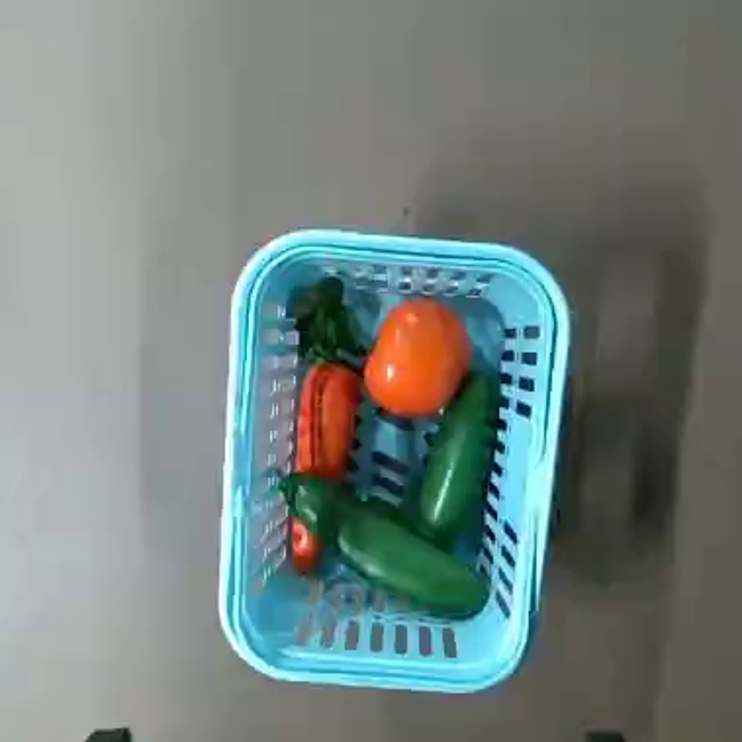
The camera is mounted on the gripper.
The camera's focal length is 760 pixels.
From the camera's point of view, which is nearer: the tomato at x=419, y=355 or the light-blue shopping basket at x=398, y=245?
light-blue shopping basket
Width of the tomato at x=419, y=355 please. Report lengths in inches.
2.7
